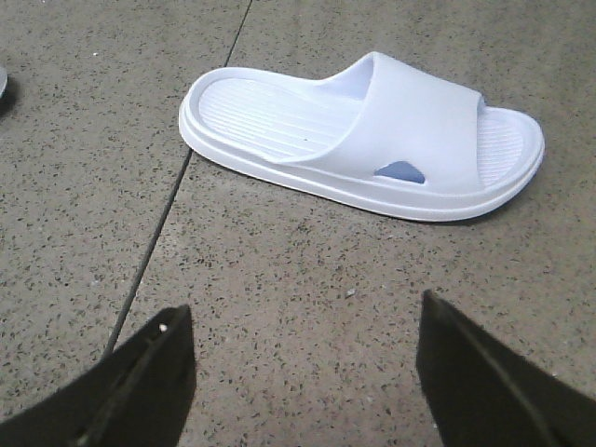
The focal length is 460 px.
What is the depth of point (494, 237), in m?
0.287
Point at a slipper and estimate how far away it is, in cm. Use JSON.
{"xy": [382, 137], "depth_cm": 27.2}
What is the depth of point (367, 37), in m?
0.431
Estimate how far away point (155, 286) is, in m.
0.256
